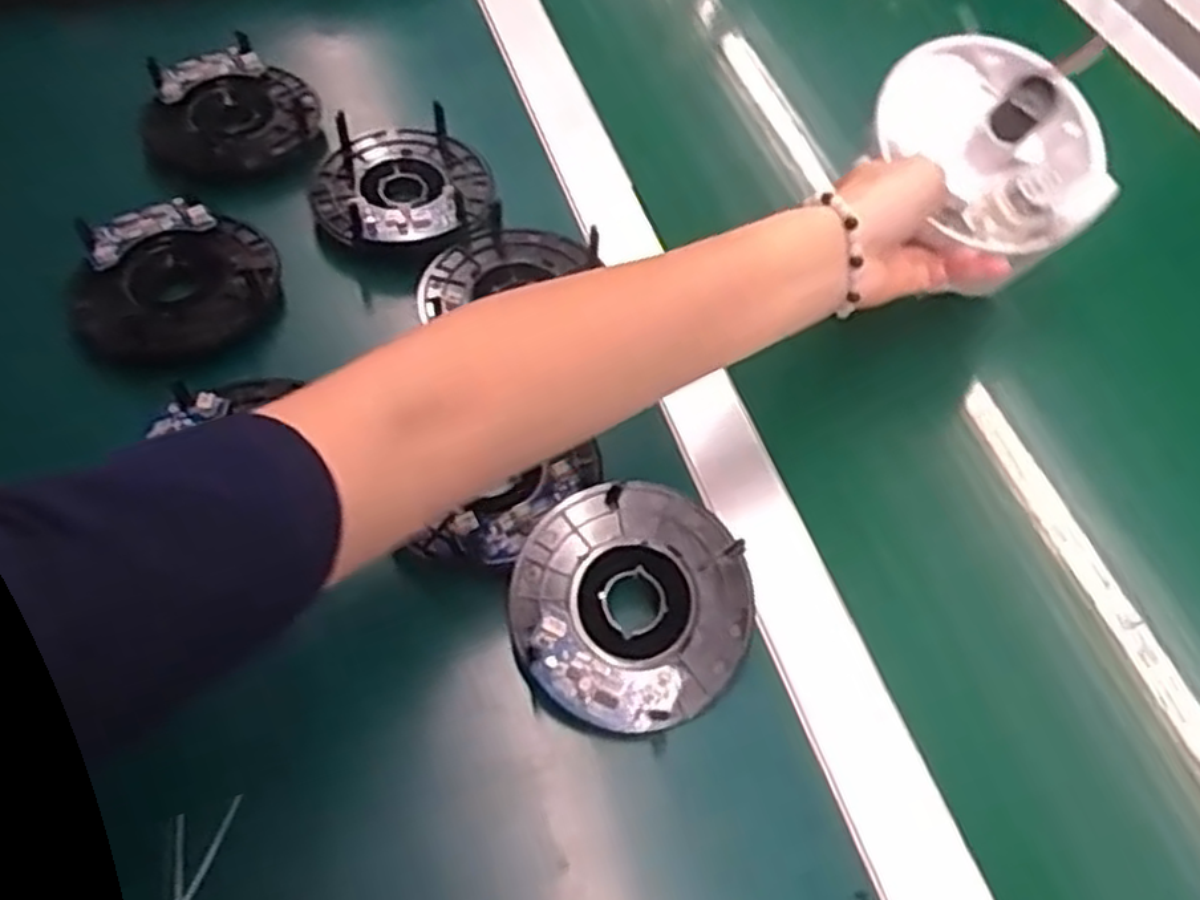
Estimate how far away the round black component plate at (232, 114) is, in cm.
55.3
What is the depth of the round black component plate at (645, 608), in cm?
39.7
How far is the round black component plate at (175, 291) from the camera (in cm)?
48.8
